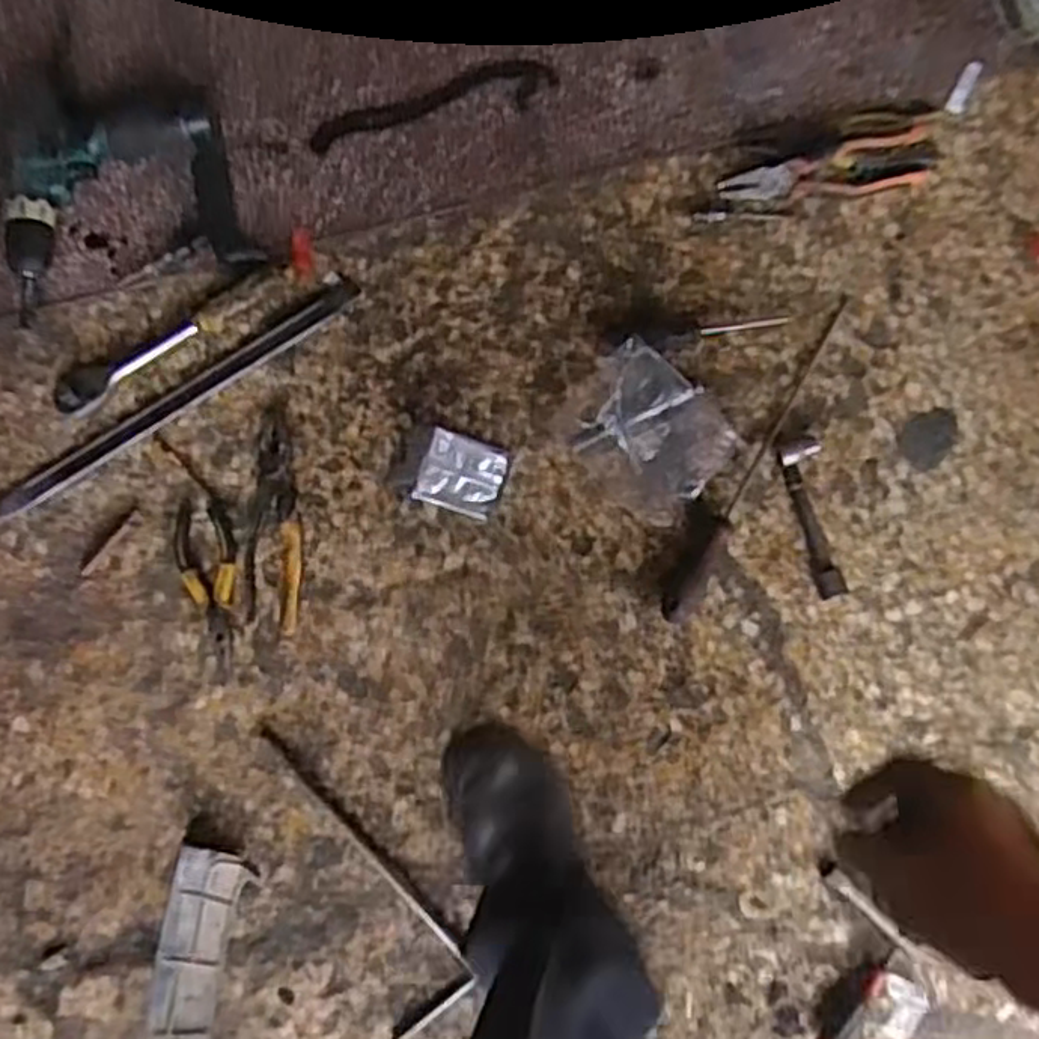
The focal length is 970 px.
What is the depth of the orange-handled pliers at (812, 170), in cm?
93.0
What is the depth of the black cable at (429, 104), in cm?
94.9
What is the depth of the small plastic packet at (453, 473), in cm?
89.3
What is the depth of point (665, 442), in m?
0.88
